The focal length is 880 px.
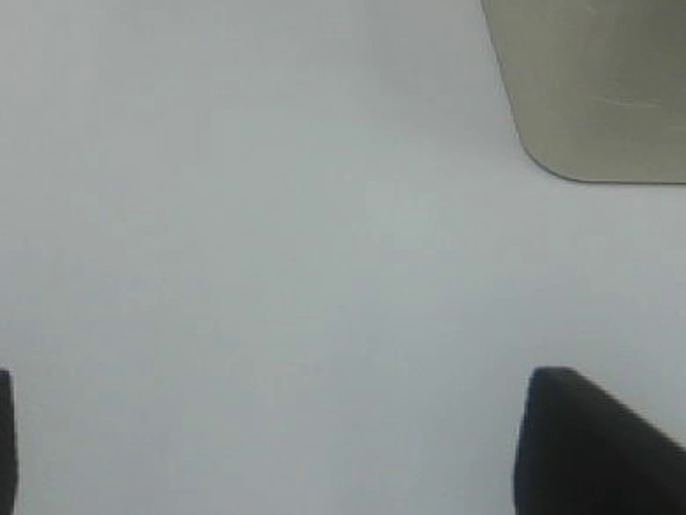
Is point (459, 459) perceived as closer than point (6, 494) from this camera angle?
No

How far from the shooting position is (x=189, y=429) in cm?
37.0

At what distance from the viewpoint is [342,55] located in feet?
1.677

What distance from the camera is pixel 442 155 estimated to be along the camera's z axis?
47.4 cm

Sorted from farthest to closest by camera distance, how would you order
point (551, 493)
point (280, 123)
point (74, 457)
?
point (280, 123) → point (74, 457) → point (551, 493)

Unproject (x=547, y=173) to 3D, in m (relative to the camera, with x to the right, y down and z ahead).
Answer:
(0.107, -0.045, 0.473)

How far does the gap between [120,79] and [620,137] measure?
0.871 feet

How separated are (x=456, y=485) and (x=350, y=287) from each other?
0.101 metres

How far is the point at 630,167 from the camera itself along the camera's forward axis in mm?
461

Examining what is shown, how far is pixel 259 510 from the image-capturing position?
1.163ft

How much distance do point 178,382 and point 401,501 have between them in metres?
0.105

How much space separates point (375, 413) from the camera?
38.4cm

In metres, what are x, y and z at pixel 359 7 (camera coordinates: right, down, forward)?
(0.010, -0.154, 0.537)

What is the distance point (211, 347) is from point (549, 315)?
15.7cm

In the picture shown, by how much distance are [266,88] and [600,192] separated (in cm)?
18.7

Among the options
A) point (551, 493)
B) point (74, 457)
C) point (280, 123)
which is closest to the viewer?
point (551, 493)

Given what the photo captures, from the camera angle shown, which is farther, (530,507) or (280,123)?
(280,123)

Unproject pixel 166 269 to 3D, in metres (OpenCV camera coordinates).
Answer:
(-0.084, 0.006, 0.413)

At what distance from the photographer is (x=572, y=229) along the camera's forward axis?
45.3cm

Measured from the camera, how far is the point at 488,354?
407 millimetres

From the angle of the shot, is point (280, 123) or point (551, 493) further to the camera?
point (280, 123)

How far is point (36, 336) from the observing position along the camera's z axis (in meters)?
0.386

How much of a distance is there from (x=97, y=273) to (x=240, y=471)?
117 millimetres
